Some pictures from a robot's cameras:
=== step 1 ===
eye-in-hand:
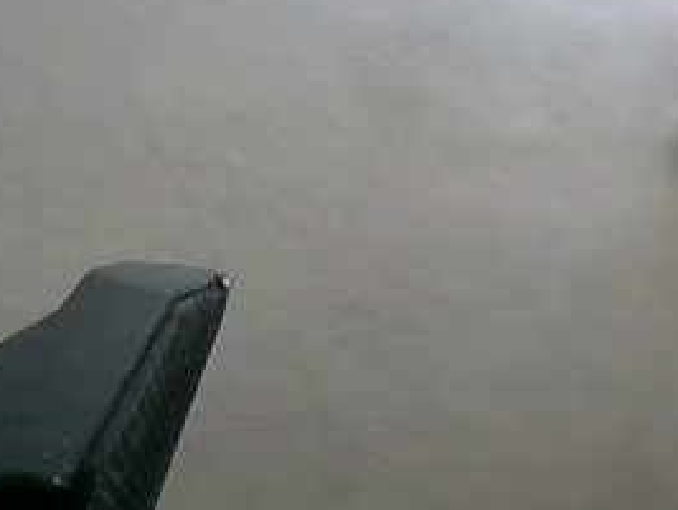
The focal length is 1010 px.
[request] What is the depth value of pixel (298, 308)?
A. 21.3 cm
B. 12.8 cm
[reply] B
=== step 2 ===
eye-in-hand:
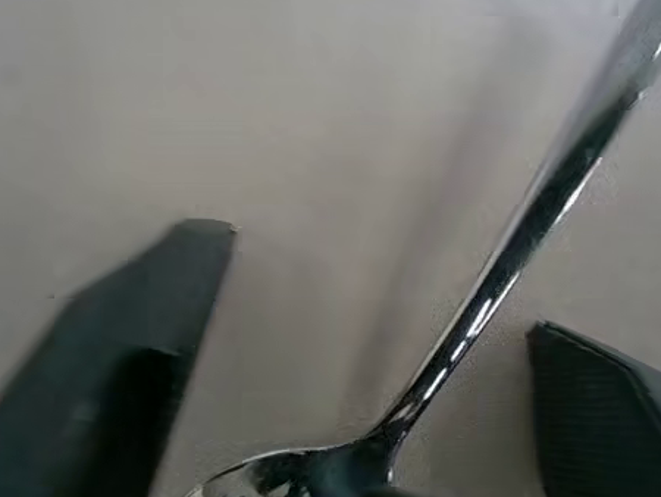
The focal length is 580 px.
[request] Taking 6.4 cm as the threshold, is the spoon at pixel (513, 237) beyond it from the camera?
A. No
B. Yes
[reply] B
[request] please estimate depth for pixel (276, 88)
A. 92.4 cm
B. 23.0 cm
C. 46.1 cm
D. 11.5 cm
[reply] D
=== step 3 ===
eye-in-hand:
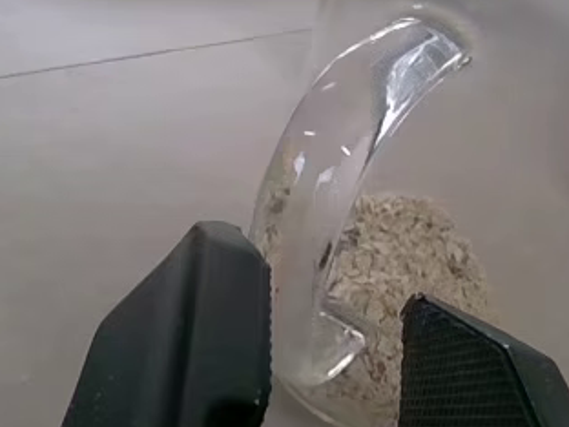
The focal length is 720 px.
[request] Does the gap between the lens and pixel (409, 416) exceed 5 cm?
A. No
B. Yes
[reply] B
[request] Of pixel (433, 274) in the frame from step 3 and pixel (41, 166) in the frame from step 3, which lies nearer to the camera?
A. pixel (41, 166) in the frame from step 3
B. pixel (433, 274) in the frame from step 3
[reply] B
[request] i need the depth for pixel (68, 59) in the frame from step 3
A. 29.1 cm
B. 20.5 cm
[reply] A
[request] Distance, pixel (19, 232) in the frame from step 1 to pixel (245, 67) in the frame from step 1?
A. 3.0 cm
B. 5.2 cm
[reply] B
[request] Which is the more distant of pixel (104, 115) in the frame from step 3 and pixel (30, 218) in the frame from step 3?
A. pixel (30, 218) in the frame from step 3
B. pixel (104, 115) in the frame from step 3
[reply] B
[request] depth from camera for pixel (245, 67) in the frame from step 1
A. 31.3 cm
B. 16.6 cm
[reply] B
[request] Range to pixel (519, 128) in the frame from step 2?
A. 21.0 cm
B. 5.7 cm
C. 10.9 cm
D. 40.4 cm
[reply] C
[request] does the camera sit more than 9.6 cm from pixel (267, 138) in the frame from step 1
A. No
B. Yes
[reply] B
